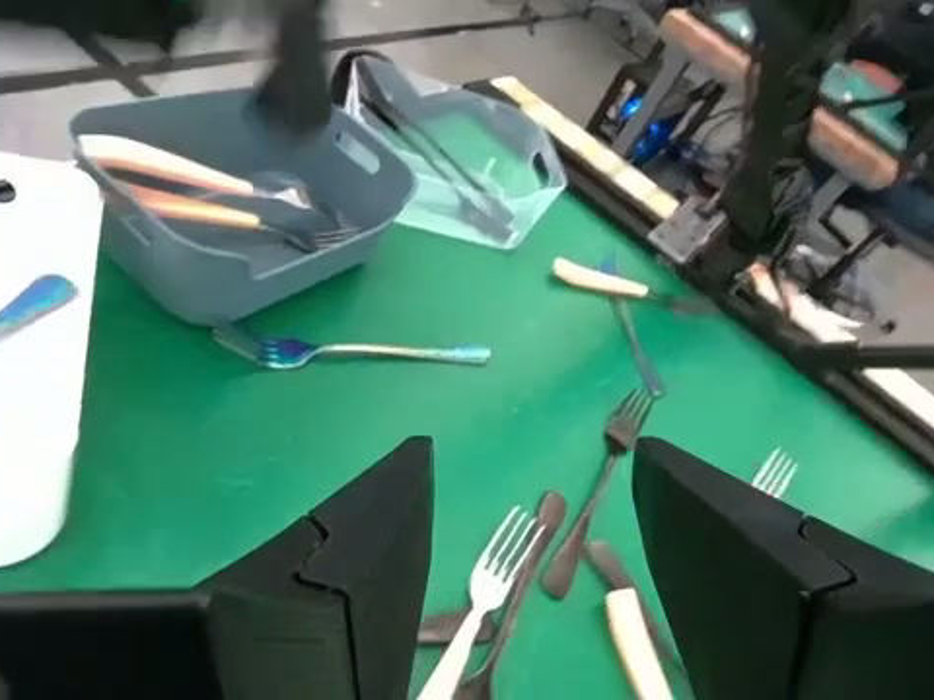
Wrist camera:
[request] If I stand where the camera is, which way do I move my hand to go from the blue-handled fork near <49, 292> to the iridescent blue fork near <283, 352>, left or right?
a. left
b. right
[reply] b
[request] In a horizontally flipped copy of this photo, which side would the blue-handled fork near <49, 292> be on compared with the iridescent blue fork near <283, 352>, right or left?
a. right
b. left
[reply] a
